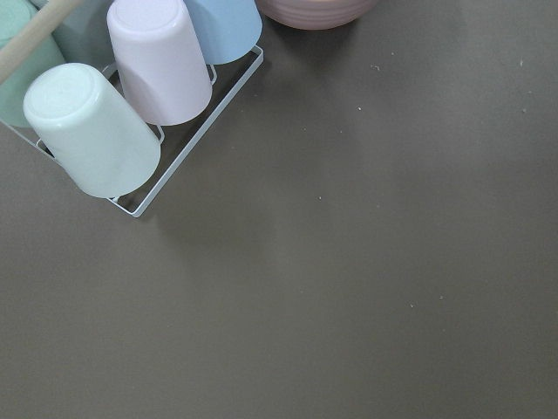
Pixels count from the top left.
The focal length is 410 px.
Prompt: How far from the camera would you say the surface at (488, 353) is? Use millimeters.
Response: 378

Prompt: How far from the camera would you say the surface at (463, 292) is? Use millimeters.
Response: 393

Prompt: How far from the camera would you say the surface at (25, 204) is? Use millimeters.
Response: 416

